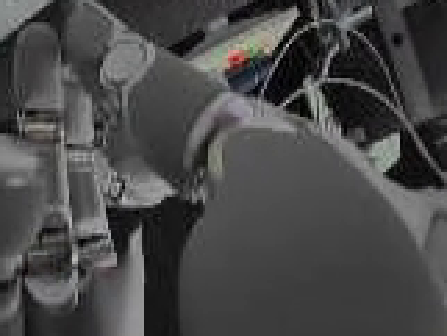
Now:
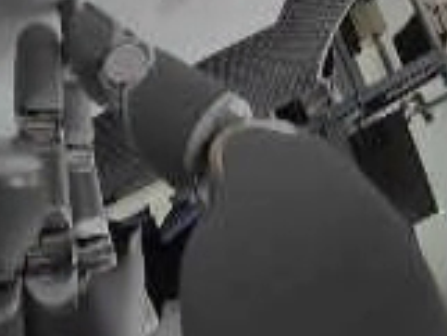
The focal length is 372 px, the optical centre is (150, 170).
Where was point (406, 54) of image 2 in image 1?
out of view
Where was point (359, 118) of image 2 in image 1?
out of view
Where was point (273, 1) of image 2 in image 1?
out of view
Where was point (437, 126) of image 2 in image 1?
out of view
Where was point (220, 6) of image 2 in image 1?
out of view
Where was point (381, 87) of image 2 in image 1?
out of view
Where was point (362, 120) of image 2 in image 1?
out of view
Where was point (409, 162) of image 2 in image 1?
out of view
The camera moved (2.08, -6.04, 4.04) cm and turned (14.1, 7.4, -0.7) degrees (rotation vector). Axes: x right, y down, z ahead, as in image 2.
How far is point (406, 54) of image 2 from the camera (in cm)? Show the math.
In image 1: out of view, so can't triangulate
Estimated depth ≈ 129.2 cm
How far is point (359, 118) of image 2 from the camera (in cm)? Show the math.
In image 1: out of view, so can't triangulate
Estimated depth ≈ 118.6 cm
